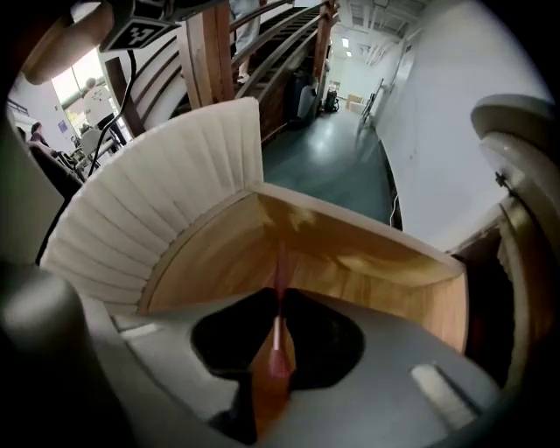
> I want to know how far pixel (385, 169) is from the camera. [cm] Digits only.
136.5
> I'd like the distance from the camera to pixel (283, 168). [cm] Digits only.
117.1
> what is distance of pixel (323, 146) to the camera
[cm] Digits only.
145.0
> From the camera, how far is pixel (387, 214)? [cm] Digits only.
97.7
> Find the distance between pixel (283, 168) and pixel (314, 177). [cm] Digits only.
29.3
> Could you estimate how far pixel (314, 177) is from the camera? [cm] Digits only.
114.5
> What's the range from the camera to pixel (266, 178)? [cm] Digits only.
108.8
